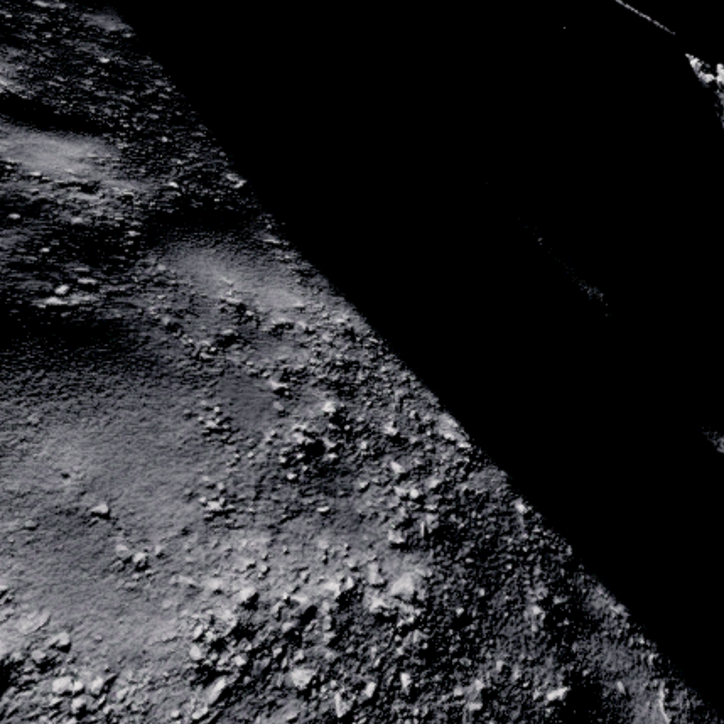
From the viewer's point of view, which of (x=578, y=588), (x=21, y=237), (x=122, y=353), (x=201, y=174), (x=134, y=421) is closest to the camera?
(x=134, y=421)

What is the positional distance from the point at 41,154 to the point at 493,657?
329cm

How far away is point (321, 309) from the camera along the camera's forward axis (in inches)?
126

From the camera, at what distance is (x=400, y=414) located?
288 centimetres

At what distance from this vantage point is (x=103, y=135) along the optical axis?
329 cm

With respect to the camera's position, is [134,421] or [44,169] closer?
[134,421]

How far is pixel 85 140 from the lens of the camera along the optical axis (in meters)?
3.14

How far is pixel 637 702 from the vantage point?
2.39m

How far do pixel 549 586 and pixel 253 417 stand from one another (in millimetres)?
1555

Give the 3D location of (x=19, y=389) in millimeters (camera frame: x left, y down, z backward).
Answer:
(1217, 97, -1798)

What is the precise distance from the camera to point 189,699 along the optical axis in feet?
4.79

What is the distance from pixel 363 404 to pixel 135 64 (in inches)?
128

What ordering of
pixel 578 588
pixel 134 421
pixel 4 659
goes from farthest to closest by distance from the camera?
pixel 578 588, pixel 134 421, pixel 4 659

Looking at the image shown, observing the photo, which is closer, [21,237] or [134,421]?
[134,421]

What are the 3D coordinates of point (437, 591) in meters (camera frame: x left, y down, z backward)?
(-0.29, 0.91, -2.20)

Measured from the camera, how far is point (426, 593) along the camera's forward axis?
85.1 inches

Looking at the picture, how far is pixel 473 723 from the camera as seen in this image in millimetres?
1900

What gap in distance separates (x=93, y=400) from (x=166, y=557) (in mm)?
660

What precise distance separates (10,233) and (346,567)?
2.05m

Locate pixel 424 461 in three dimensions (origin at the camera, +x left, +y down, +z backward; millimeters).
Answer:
(-293, 492, -2714)

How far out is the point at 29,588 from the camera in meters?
1.41

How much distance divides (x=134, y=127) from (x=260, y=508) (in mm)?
2867

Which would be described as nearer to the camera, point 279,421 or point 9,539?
point 9,539
